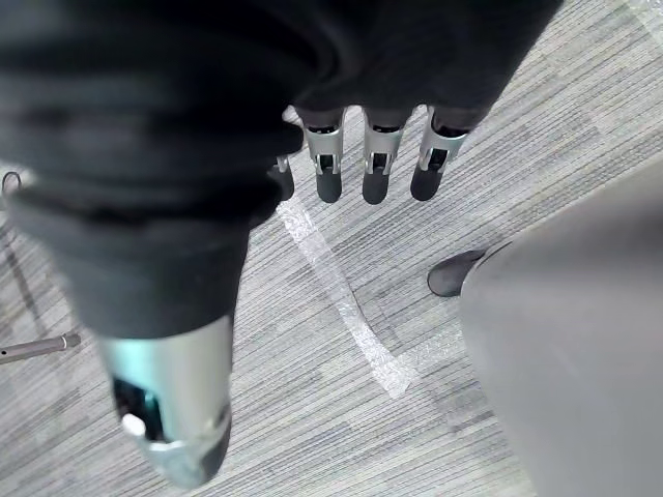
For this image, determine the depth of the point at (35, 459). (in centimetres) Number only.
88.3
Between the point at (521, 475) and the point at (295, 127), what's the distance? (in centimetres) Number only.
71.6
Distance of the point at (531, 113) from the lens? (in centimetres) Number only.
52.0
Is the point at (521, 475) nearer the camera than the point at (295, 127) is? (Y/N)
N
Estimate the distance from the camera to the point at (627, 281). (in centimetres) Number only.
11.7
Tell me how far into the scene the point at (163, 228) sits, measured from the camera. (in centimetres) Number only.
5.1
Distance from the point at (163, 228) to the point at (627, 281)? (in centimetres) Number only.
15.5
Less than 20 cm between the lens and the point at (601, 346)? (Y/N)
Y
